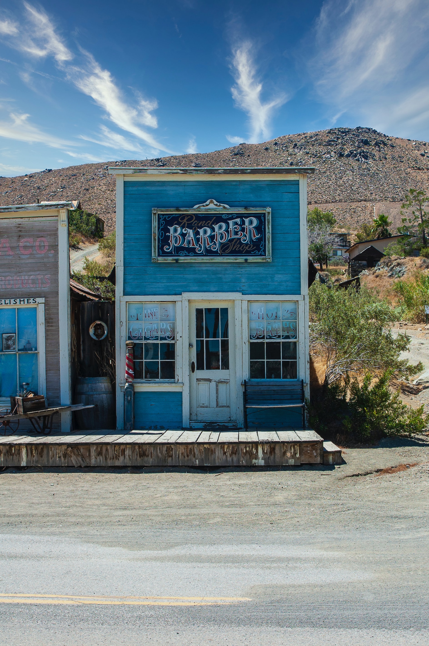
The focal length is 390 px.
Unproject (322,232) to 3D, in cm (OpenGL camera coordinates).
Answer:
(1203, 1013, -4394)

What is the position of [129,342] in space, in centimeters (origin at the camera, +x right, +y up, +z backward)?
(-156, -36, -721)

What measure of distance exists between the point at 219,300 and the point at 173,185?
240 centimetres

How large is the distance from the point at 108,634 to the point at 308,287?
21.0 feet

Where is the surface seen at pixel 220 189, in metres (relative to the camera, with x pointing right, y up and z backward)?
(0.12, 2.56, -7.54)

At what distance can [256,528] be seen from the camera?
4.28 m

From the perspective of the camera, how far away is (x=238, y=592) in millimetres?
3205

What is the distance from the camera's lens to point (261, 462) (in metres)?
5.91

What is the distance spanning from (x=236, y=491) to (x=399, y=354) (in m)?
6.10

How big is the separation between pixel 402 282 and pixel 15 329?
2213cm

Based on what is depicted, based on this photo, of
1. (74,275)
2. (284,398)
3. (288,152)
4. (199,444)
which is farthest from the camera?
(288,152)

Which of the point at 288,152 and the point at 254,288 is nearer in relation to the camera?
the point at 254,288

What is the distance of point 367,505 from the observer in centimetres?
473

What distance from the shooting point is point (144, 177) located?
7551 millimetres

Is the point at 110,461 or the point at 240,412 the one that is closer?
the point at 110,461

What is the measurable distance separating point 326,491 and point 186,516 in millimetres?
1854

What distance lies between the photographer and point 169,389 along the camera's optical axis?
7.38 meters

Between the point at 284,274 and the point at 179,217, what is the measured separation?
2254mm

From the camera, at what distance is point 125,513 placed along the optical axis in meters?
4.66

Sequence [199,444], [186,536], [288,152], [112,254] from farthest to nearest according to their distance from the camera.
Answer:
[288,152]
[112,254]
[199,444]
[186,536]

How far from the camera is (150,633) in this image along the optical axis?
277cm

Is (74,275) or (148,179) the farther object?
(74,275)

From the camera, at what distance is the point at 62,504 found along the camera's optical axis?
4930 millimetres
